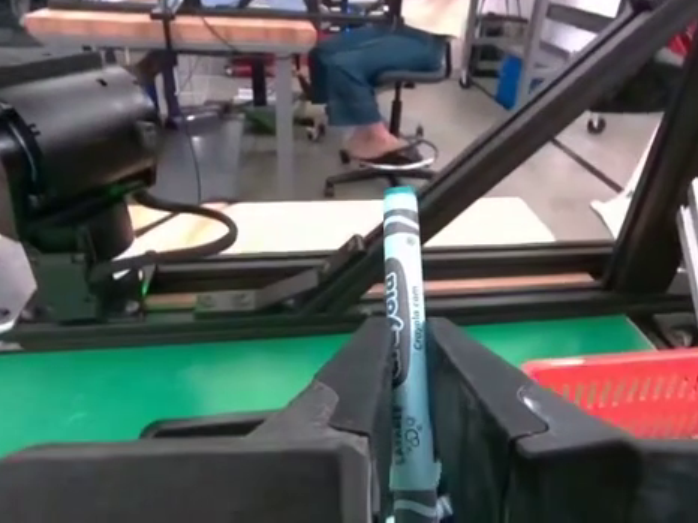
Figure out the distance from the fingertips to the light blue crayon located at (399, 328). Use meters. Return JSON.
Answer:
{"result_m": 0.010}
